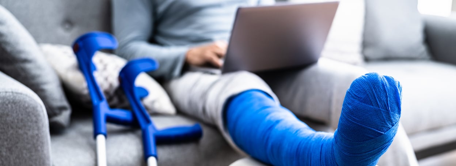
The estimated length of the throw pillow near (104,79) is 0.45 m.
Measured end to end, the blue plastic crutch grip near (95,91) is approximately 0.30 m.
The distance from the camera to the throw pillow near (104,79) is 1.93 m.
